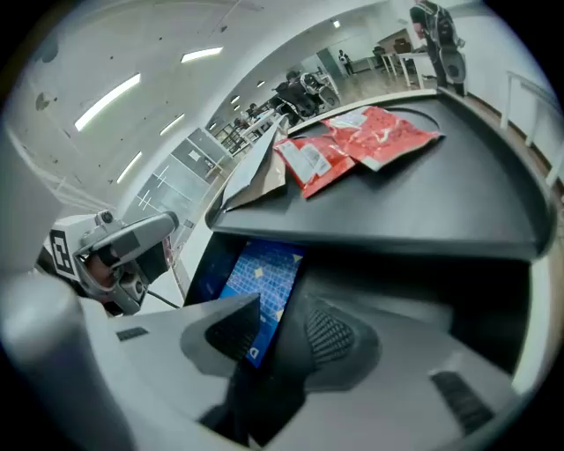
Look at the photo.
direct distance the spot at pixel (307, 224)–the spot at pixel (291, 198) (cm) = 2.5
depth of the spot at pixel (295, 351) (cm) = 8.5
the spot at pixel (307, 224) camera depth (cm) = 6.6
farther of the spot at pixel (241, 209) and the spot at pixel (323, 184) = spot at pixel (241, 209)
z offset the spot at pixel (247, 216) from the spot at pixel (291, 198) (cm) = 2.2
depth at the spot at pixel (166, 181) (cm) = 370.9
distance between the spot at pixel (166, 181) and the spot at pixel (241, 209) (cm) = 568.1
